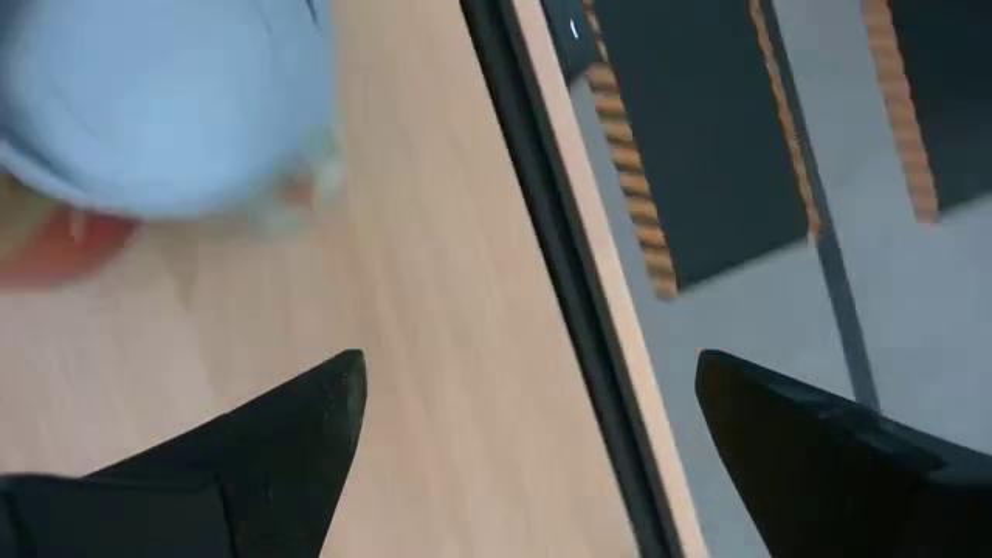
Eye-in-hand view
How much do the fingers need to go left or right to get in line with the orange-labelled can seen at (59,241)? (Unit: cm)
left by 15.0
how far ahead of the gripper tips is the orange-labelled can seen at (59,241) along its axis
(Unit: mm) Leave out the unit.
58
